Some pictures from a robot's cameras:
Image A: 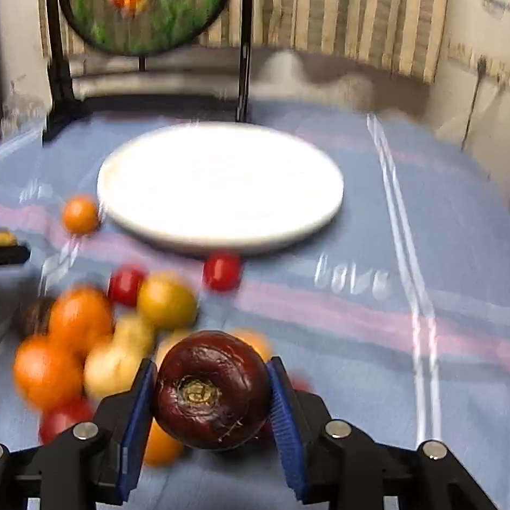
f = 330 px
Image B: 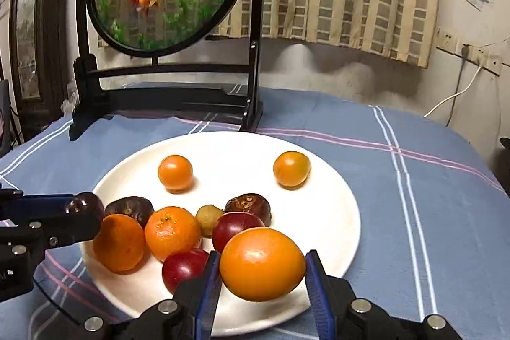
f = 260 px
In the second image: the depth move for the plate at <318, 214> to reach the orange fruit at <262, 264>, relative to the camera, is closer
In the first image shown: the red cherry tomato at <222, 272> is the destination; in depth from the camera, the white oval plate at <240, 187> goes closer
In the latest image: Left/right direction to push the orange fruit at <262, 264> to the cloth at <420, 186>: right.
